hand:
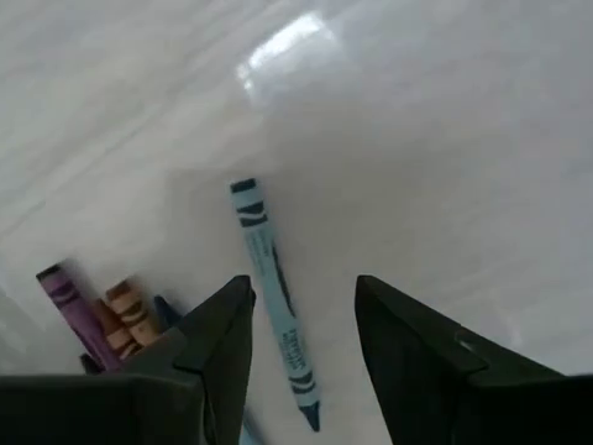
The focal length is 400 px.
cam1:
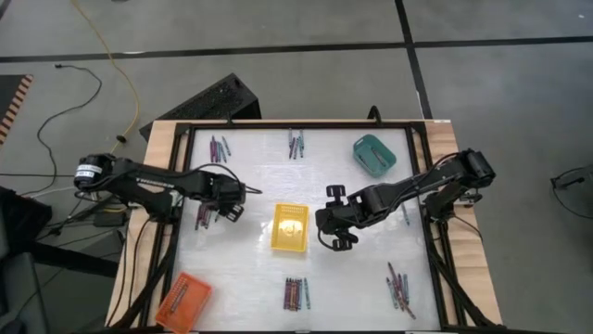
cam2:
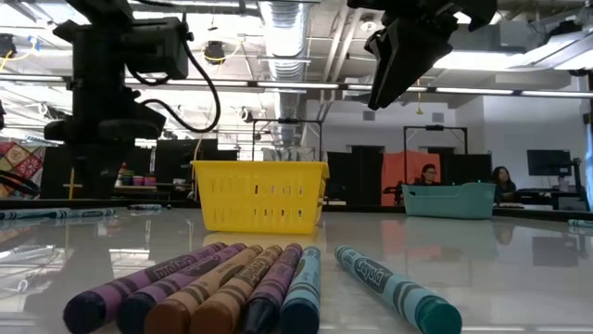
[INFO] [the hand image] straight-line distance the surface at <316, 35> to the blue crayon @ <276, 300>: 3.4 inches.
